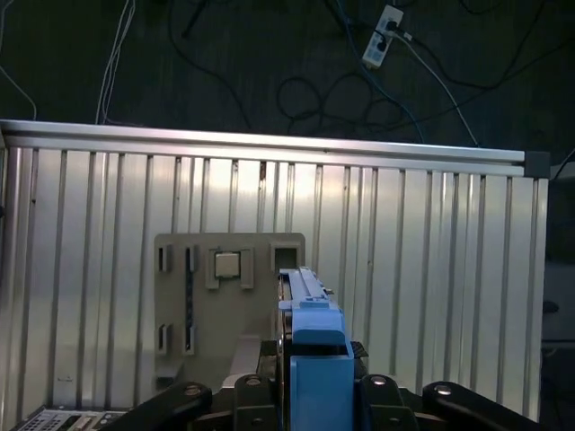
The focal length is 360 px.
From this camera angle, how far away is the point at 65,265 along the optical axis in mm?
492

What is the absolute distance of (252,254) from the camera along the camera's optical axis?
48.5 cm

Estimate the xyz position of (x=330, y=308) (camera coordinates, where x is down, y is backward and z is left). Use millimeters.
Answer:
(34, -136, -17)

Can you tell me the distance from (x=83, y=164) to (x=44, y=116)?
108.6 cm

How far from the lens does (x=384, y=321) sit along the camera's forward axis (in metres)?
0.506

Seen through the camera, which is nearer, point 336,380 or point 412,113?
point 336,380

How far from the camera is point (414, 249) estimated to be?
51.0 centimetres

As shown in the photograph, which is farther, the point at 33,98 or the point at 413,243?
the point at 33,98

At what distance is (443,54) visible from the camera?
1.373 meters

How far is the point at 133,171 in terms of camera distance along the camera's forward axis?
0.499 metres

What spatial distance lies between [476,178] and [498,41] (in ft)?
4.001

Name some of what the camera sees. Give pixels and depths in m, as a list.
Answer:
- grey holder (225, 306): 0.491 m
- slatted table (432, 269): 0.510 m

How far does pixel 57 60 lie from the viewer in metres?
1.330

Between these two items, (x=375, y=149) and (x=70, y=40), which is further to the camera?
(x=70, y=40)

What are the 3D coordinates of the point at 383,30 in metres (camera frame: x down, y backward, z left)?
(-0.720, -1.331, -0.366)

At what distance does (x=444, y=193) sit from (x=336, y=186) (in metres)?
0.158

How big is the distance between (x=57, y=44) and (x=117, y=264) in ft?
4.172

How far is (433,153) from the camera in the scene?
0.511 metres
